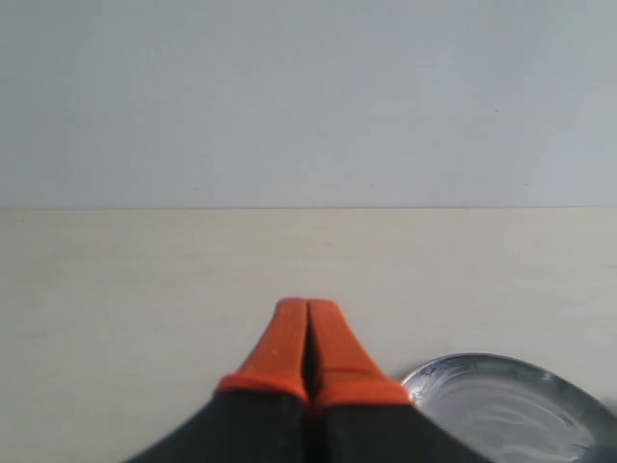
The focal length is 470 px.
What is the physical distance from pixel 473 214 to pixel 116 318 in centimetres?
51.9

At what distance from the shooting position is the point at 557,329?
554mm

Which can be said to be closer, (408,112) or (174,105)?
(174,105)

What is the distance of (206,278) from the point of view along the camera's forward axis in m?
0.572

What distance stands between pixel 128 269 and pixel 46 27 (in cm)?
28.0

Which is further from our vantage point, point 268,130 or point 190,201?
point 190,201

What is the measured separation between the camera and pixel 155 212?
2.184 feet

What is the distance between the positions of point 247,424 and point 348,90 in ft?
1.854

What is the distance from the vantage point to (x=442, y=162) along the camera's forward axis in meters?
0.682

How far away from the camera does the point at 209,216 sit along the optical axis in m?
0.670

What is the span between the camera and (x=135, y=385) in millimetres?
452

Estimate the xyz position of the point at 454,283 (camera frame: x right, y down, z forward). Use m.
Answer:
(0.187, 0.092, 0.602)

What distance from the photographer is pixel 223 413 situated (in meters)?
0.069

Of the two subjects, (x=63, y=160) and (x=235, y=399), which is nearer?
(x=235, y=399)

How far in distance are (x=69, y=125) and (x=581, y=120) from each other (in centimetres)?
67.6

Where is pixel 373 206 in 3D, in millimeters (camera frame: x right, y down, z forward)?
(101, -5, 718)

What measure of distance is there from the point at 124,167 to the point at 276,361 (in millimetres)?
588

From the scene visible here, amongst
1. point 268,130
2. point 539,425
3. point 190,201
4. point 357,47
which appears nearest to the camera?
point 539,425

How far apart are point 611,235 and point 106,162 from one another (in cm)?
72.3

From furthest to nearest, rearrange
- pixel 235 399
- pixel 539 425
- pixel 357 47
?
pixel 357 47 > pixel 539 425 > pixel 235 399

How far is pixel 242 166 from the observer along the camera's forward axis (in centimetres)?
64.2

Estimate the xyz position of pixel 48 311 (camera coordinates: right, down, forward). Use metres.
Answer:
(-0.276, 0.108, 0.513)

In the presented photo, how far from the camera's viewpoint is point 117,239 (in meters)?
0.615
